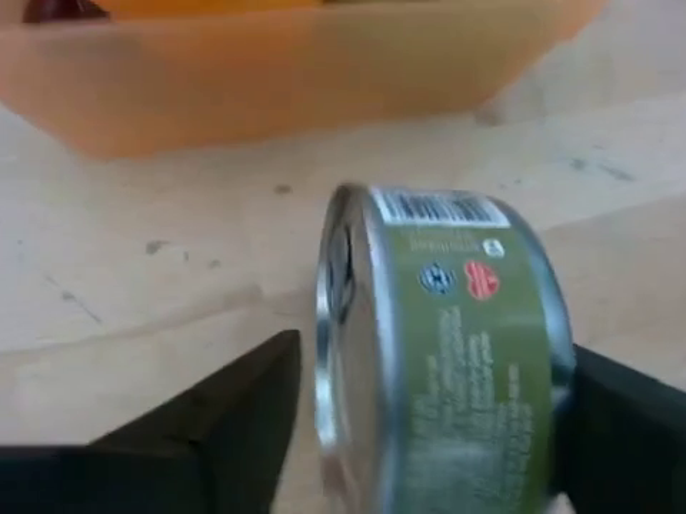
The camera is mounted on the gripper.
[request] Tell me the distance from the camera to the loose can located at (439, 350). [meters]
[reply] 0.073 m.
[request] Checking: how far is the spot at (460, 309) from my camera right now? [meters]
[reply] 0.076 m.
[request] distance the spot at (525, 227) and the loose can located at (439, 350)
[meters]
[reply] 0.033 m.
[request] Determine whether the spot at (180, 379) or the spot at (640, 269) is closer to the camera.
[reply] The spot at (180, 379).
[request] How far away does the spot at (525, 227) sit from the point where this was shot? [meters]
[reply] 0.089 m.
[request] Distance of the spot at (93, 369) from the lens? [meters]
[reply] 0.147 m.
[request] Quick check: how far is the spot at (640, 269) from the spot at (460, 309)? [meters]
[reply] 0.148 m.
